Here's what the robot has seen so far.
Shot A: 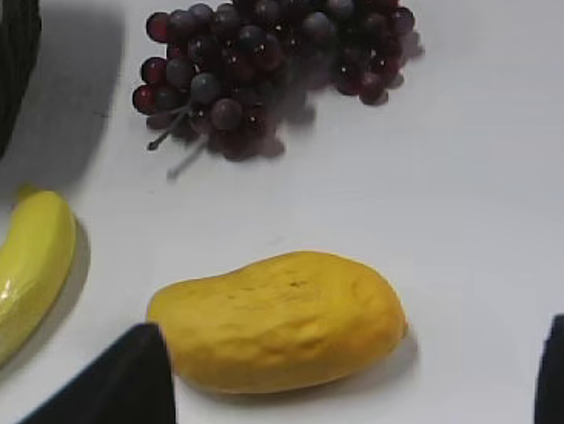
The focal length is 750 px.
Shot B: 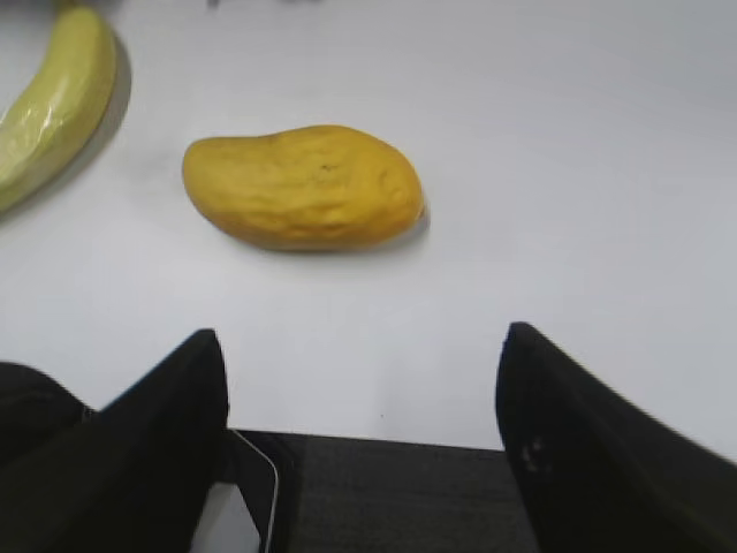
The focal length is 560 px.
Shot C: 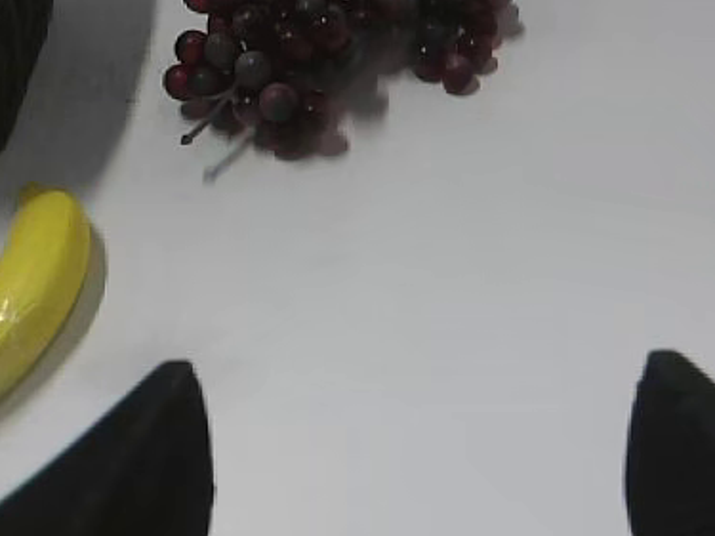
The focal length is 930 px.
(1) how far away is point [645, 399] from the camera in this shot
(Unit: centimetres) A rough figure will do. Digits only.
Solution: 11
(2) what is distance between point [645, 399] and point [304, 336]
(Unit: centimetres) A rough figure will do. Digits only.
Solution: 29
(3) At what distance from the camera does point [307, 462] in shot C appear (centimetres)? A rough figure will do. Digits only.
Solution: 36
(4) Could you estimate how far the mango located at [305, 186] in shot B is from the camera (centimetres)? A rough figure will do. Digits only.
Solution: 25
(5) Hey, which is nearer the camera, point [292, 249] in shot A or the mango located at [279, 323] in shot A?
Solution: mango located at [279, 323] in shot A
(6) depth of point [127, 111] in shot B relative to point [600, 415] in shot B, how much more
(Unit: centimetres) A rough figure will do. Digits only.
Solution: 22
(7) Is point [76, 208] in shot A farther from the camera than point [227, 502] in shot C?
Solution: Yep.
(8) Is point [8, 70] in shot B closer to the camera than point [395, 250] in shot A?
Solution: Yep.
